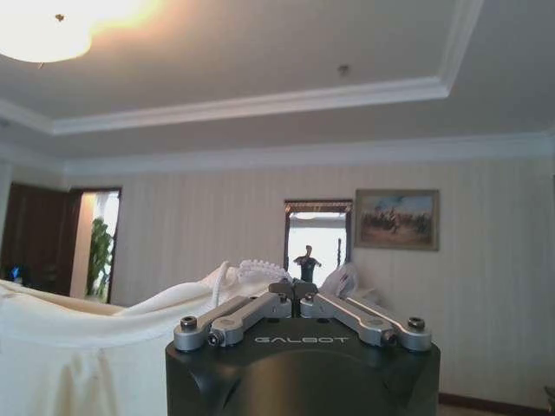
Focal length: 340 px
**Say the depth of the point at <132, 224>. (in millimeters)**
4473 millimeters

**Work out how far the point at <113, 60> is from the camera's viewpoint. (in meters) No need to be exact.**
2.43 meters

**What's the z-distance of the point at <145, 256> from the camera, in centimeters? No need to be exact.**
434 centimeters

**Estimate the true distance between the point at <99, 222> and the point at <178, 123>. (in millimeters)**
2377 millimeters

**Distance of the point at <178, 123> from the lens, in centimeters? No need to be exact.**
325 centimeters

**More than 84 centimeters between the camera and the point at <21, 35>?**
yep

